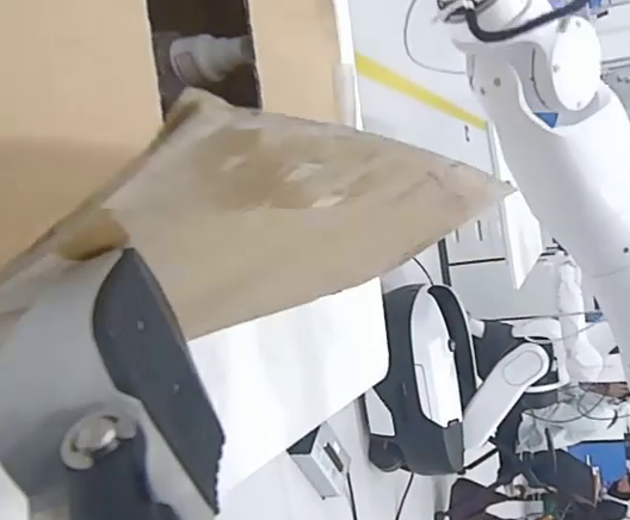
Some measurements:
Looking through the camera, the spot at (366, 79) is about 277.1 centimeters away.
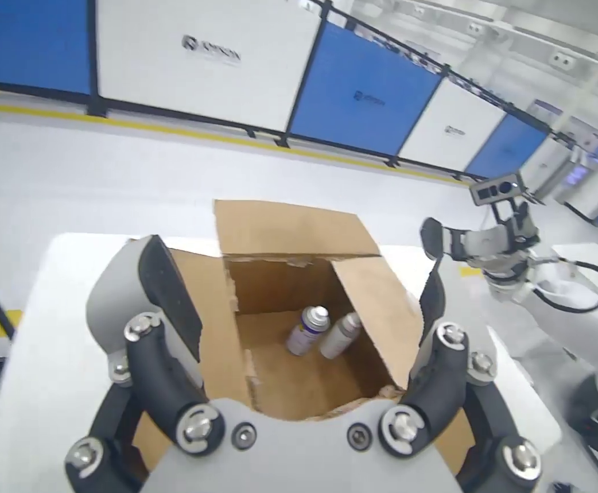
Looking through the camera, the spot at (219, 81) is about 209.5 centimeters away.
